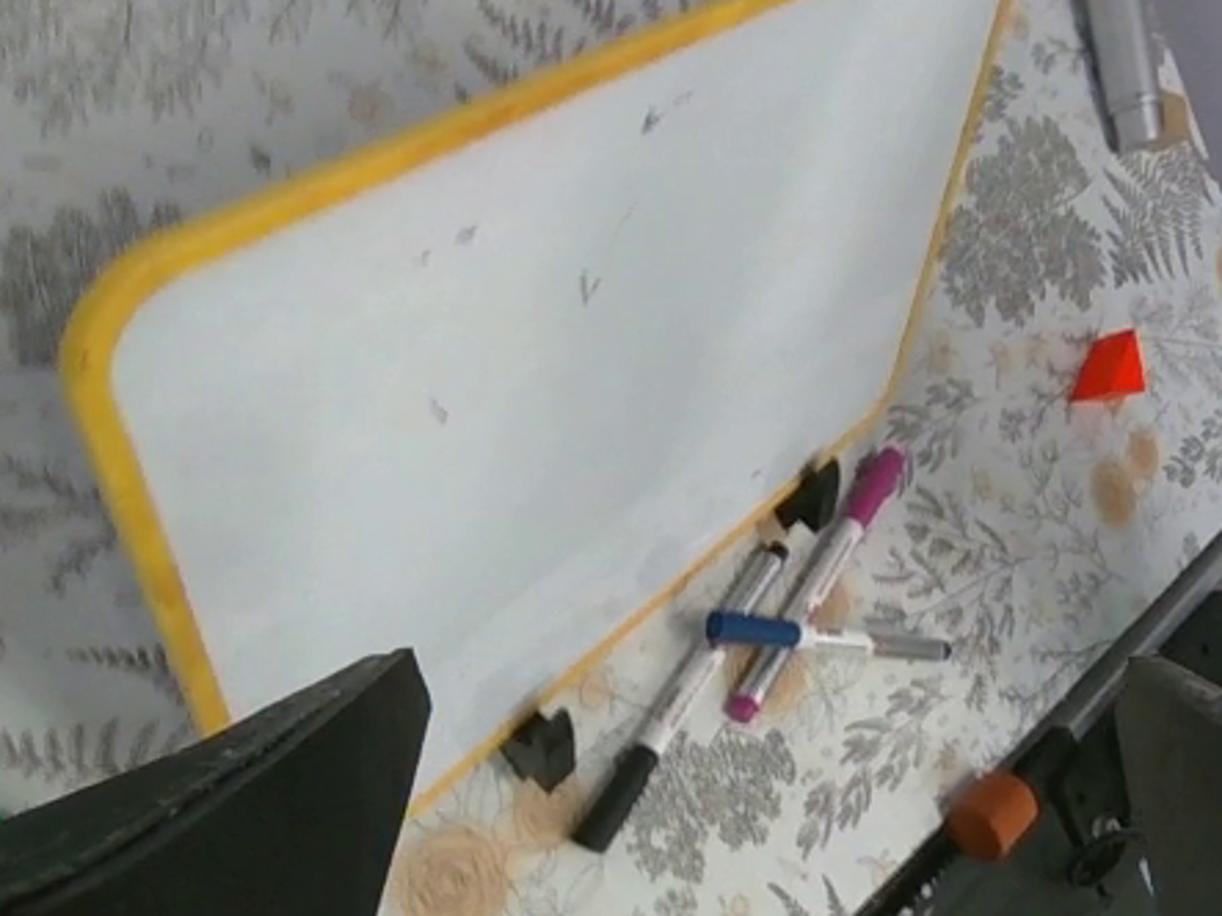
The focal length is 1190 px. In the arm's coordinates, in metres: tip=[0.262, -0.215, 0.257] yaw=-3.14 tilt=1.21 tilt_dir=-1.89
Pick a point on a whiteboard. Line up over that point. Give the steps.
Whiteboard: pixel (462, 382)
Spot straight below the gripper: (219, 746)
Offset right in the picture ≈ 0.007 m
Offset up in the picture ≈ 0.073 m
Picture right, in the arm's axes = (cos(yaw), sin(yaw)) = (cos(-3.14), sin(-3.14)) = (-1.000, -0.002)
Picture up, in the arm's axes = (-sin(yaw), cos(yaw)) = (0.002, -1.000)
Move = offset right × picture right + offset up × picture up = 0.007 × (-1.000, -0.002) + 0.073 × (0.002, -1.000) = (-0.007, -0.073) m
Goal = tip + move = (0.262, -0.215) + (-0.007, -0.073) = (0.255, -0.288) m
Length of the move = √((-0.007)² + (-0.073)²) = 0.073 m
Lined up before moving (within 0.02 m)? 0.073 ≥ 0.02, so no
